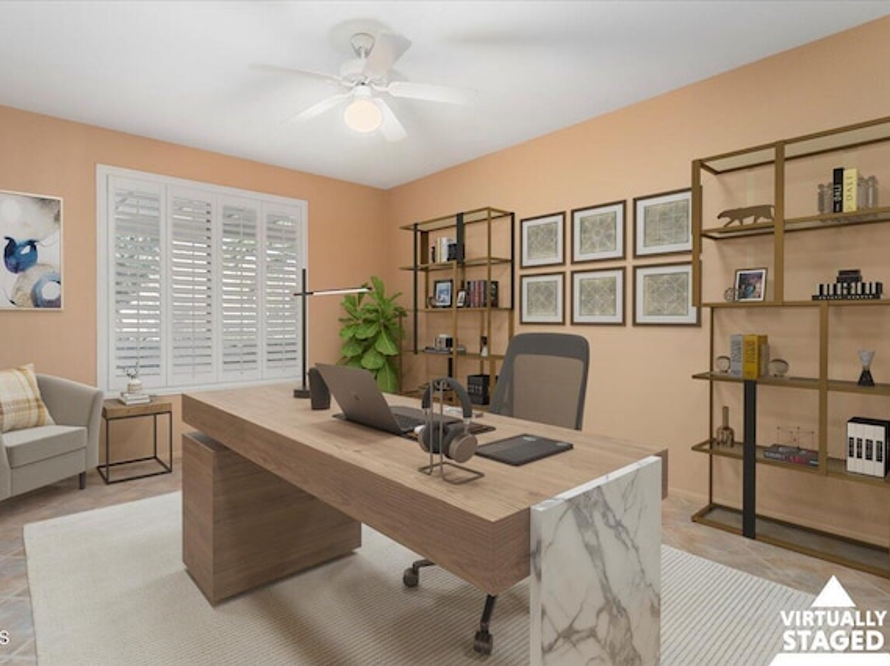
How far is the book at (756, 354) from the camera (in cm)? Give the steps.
Opposite edges: (755, 334), (755, 380)
True size ≈ 26.5 cm
Size in the image = 380 − 334 = 46 px
Focal length ≈ 500 px
Distance from the camera = focal length × true size ÷ size in the image = 500 × 26.5 ÷ 46 = 288.0 cm
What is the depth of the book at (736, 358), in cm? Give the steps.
Opposite edges: (736, 334), (736, 376)
True size ≈ 25.5 cm
Size in the image = 376 − 334 = 42 px
Distance from the camera = focal length × true size ÷ size in the image = 500 × 25.5 ÷ 42 = 303.6 cm
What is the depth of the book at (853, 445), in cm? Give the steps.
Opposite edges: (853, 418), (852, 472)
True size ≈ 27.8 cm
Size in the image = √((853 − 852)² + (472 − 418)²) = 54 px
Distance from the camera = focal length × true size ÷ size in the image = 500 × 27.8 ÷ 54 = 257.4 cm
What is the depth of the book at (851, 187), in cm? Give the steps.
Opposite edges: (850, 167), (849, 212)
True size ≈ 22.9 cm
Size in the image = √((850 − 849)² + (212 − 167)²) = 45 px
Distance from the camera = focal length × true size ÷ size in the image = 500 × 22.9 ÷ 45 = 254.4 cm
